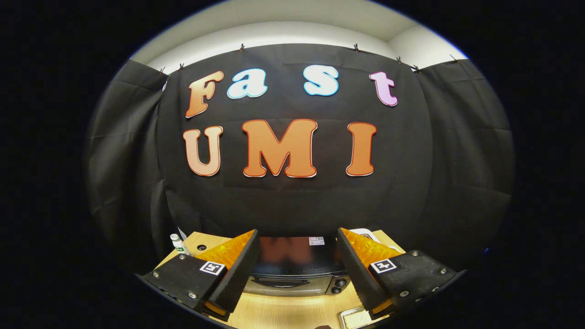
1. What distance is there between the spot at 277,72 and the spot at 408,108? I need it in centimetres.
77.2
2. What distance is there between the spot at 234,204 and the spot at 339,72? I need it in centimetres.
97.2
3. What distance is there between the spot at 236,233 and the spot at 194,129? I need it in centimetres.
71.0
